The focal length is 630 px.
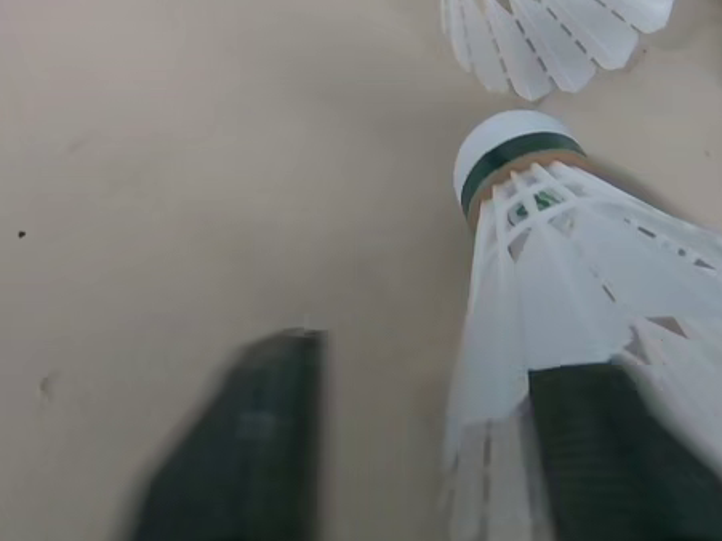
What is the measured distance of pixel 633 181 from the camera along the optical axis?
14.3 cm

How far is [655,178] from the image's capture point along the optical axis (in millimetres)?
144

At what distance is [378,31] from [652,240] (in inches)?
3.82

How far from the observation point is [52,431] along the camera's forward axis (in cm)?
12.5

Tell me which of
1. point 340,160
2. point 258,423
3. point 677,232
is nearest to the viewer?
point 258,423

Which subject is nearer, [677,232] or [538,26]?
[677,232]

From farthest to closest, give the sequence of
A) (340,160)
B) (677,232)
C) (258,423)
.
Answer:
(340,160), (677,232), (258,423)

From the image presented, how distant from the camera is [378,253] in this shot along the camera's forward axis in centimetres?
13.6

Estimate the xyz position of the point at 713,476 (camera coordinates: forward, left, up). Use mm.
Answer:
(67, -39, -23)

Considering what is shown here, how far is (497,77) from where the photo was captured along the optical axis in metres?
0.16

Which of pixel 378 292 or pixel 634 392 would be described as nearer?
pixel 634 392

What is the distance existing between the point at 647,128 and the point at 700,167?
0.01m

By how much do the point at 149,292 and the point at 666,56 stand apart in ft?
0.46

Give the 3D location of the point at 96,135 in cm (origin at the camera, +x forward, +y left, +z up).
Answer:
(16.5, 7.0, 3.6)

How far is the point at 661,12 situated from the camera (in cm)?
15.0

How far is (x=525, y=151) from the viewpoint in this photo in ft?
0.40

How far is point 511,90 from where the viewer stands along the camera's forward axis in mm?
157

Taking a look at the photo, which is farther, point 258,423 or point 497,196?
point 497,196

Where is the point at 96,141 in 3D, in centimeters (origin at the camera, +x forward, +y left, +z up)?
(16.3, 6.9, 3.4)

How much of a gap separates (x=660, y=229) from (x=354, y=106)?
80 mm

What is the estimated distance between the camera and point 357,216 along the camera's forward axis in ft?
0.46

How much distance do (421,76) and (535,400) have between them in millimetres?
106

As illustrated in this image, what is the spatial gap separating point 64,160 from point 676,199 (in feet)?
0.49
